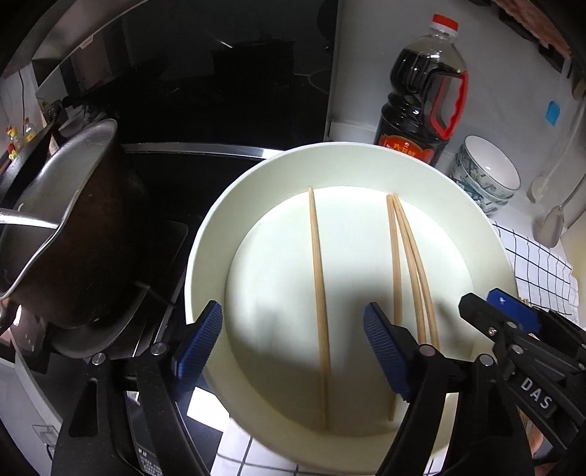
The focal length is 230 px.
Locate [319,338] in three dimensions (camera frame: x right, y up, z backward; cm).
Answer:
(2.1, -8.0, -16.7)

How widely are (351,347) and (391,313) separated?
49 millimetres

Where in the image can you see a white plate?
(488,249)

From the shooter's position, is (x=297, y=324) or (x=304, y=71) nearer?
(x=297, y=324)

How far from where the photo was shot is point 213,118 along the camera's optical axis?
0.298 meters

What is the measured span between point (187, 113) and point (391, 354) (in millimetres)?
393

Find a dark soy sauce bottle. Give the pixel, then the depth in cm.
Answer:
[422, 94], 18.3 cm

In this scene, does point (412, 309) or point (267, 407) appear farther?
point (412, 309)

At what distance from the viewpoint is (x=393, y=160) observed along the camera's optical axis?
0.736ft

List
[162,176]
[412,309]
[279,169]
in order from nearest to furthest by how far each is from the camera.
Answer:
[412,309] → [279,169] → [162,176]

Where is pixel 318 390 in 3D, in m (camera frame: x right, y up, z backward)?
(0.019, -0.116, -0.144)

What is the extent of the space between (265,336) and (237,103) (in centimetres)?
29.2

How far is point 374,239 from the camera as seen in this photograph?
0.724 ft

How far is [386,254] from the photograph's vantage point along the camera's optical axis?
0.693 ft

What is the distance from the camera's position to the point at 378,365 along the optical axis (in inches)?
6.07

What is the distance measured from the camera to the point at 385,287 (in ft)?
0.630

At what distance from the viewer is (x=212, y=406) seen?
14.2 centimetres

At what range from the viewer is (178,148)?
349 mm

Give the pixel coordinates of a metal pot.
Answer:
(65, 220)

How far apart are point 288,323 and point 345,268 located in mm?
72
